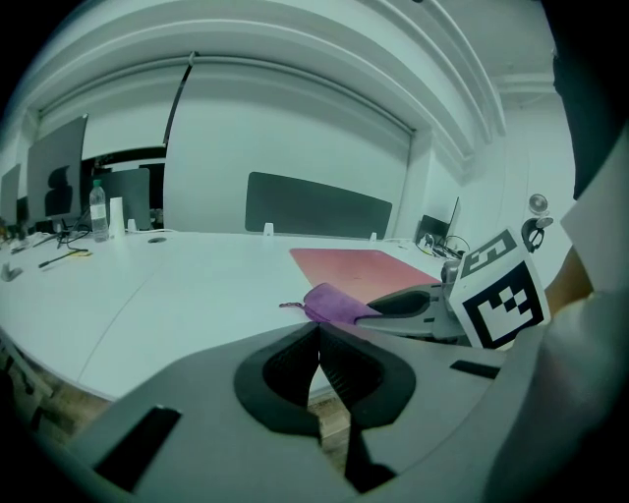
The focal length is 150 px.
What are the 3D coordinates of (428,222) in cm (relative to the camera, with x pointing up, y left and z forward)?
(23.2, -93.1, 105.0)

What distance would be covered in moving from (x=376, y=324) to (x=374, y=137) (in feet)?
4.170

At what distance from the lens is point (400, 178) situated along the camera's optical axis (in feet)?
3.722

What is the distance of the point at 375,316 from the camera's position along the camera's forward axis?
0.521ft

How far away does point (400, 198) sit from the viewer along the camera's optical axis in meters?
1.207

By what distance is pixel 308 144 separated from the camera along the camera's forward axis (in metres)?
0.779

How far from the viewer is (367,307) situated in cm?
18.7

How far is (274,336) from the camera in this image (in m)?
0.083

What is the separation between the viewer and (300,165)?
31.83 inches

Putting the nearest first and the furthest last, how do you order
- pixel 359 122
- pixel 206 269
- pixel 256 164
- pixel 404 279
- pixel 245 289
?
1. pixel 245 289
2. pixel 206 269
3. pixel 404 279
4. pixel 256 164
5. pixel 359 122

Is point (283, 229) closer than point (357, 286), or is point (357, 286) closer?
point (357, 286)

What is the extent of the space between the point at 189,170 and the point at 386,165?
1344 millimetres

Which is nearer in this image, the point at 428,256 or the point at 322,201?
the point at 322,201

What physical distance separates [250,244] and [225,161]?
1.771 feet

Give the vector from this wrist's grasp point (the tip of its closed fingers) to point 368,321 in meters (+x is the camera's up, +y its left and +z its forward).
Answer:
(-0.030, -0.053, 0.048)

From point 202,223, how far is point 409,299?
940mm

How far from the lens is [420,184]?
41.03 inches

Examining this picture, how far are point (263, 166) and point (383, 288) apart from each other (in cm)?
82.1

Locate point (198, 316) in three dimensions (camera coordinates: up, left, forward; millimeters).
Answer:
(-94, 166, 167)

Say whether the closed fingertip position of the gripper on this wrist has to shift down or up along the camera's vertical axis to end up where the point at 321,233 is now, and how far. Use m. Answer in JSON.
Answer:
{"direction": "up", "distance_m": 0.135}

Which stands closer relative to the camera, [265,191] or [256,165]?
[265,191]

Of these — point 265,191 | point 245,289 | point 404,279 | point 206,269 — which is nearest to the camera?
point 245,289

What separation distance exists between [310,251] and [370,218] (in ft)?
1.539

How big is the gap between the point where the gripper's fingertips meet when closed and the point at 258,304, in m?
0.156

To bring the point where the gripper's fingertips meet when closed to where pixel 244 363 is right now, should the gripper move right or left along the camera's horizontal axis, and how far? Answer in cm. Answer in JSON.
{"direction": "left", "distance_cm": 4.0}

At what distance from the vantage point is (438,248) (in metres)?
1.134

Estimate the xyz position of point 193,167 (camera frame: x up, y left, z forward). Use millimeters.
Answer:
(434, 640, 583)
